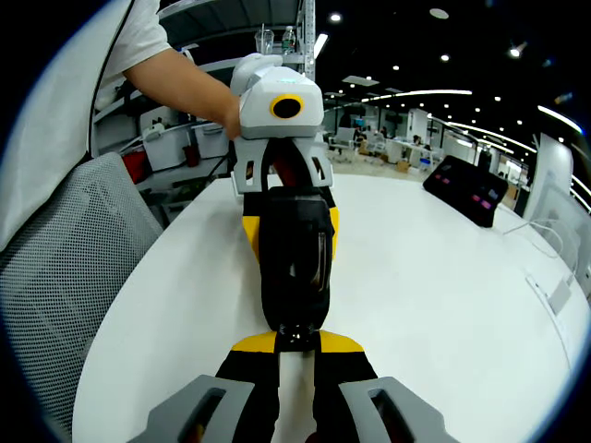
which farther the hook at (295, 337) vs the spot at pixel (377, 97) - The spot at pixel (377, 97)
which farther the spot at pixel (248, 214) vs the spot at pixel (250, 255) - The spot at pixel (250, 255)
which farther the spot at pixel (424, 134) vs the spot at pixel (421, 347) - The spot at pixel (424, 134)
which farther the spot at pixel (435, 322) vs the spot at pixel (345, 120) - The spot at pixel (345, 120)
